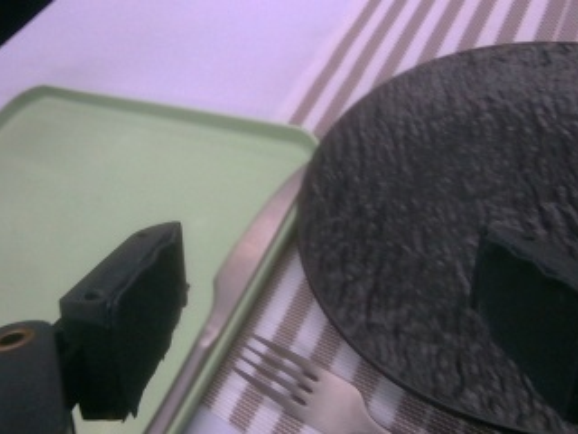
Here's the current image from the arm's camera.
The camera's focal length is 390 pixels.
Between the point at (530, 94) and the point at (11, 284), the one that comes first in depth is the point at (530, 94).
The depth at the plate @ (497, 163) is 207 mm.
The fork @ (298, 380) lies at roughly 186 mm from the camera.
